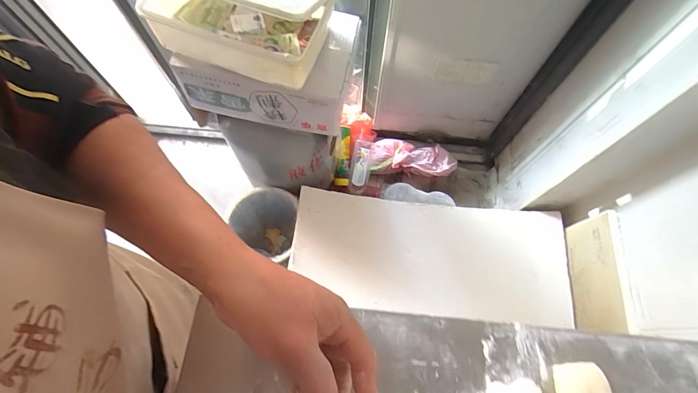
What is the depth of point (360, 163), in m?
1.265
